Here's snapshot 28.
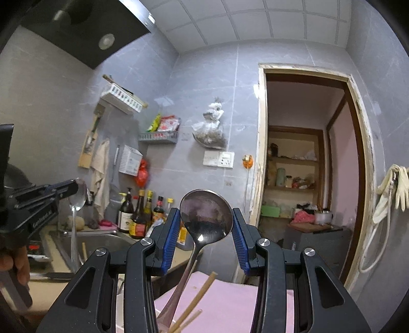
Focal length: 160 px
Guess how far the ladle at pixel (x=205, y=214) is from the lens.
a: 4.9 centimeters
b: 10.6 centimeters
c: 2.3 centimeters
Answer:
b: 10.6 centimeters
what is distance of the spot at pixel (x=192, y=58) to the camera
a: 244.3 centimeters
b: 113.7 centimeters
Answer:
b: 113.7 centimeters
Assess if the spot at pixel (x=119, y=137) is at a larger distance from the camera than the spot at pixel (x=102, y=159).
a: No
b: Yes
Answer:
b: Yes
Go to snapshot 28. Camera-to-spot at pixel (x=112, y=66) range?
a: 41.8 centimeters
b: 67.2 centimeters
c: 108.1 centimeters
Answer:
b: 67.2 centimeters
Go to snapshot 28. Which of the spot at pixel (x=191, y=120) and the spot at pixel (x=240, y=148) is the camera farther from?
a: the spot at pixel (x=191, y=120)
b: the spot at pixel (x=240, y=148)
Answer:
a: the spot at pixel (x=191, y=120)
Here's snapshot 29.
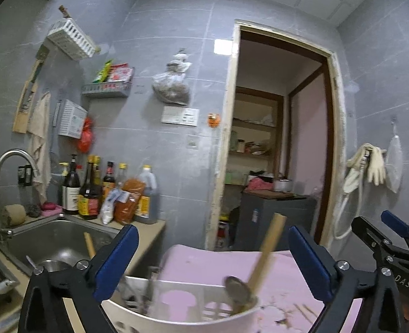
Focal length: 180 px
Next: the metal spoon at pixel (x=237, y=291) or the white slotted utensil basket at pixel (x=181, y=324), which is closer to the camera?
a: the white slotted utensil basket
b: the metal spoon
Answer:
a: the white slotted utensil basket
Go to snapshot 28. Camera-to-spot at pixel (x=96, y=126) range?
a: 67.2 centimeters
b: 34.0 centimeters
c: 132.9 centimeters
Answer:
a: 67.2 centimeters
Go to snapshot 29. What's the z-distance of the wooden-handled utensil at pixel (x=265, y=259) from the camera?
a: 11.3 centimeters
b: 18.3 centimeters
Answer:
b: 18.3 centimeters
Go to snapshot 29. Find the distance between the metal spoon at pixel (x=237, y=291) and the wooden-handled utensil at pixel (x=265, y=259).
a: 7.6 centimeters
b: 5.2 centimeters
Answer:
b: 5.2 centimeters
